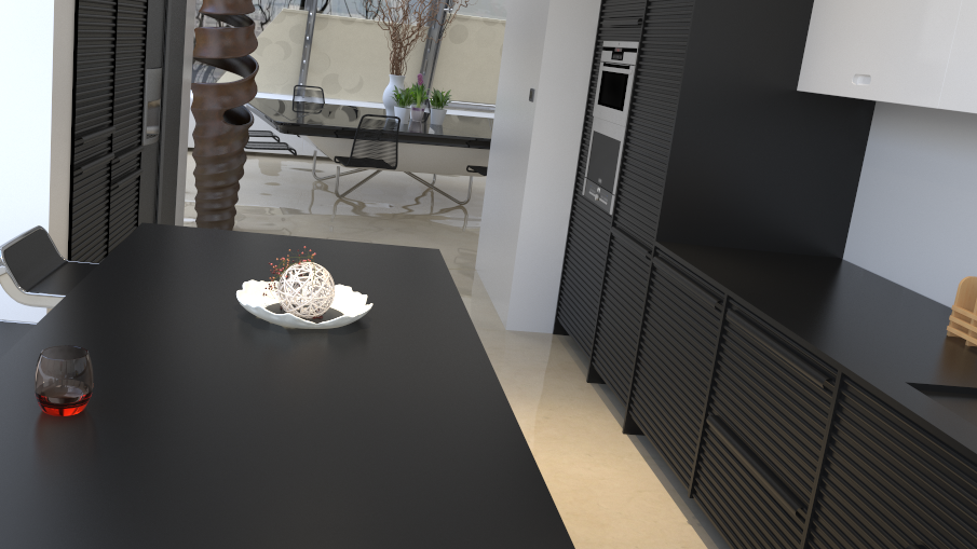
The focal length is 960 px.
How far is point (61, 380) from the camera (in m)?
1.612
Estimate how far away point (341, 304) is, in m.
2.345
